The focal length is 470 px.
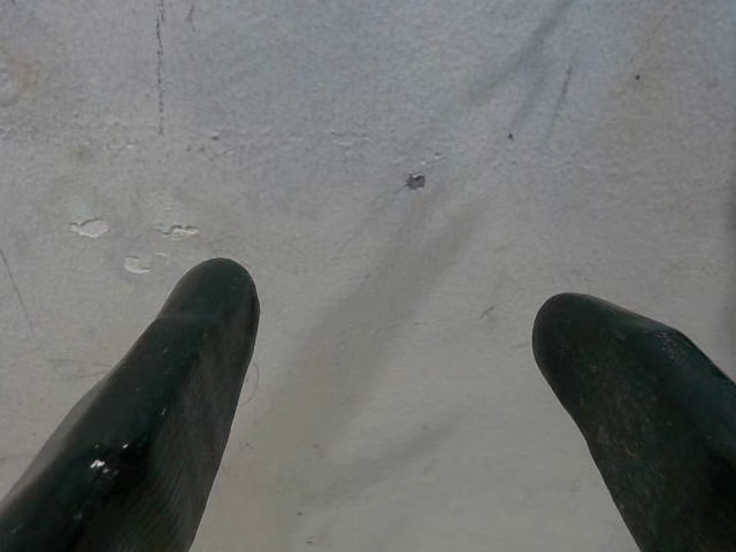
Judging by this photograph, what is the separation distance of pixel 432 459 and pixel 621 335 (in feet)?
0.854

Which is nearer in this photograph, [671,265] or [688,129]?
[688,129]

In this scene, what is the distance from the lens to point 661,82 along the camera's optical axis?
0.187 meters

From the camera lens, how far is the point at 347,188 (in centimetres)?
20.9

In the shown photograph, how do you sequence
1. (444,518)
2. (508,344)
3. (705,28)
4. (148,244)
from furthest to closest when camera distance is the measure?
(444,518)
(508,344)
(148,244)
(705,28)

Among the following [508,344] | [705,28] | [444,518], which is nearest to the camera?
[705,28]

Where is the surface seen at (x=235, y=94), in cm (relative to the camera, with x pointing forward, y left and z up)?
(18.6, 5.4, 7.1)

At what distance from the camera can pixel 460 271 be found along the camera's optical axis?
0.760 ft

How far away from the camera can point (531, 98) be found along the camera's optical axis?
18.9cm

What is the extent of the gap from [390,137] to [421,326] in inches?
4.02

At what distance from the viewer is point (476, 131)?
19.6 centimetres

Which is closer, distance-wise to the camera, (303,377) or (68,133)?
(68,133)

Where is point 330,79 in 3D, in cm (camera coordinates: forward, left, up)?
(18.4, 1.6, 7.6)

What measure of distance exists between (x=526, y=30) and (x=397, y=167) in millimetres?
72

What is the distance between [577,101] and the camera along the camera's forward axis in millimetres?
190

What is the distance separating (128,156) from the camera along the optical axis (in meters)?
0.198

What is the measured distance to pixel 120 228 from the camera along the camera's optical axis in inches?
8.47

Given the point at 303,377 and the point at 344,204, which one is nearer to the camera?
the point at 344,204

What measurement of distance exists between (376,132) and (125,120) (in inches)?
4.04

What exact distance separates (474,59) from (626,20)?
0.186 ft

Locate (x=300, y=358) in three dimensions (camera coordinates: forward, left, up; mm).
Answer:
(259, 39, -47)

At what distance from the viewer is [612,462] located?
0.257ft

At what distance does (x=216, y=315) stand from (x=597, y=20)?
17.8cm
